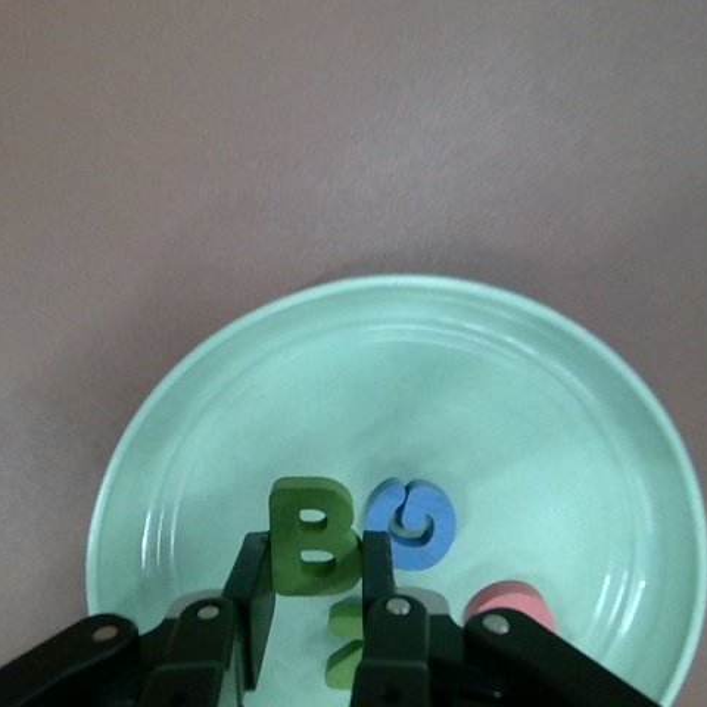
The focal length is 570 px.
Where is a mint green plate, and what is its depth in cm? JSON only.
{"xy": [457, 383], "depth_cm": 19.4}
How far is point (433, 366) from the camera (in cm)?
19.2
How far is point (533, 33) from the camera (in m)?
0.184
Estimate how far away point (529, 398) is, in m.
0.193
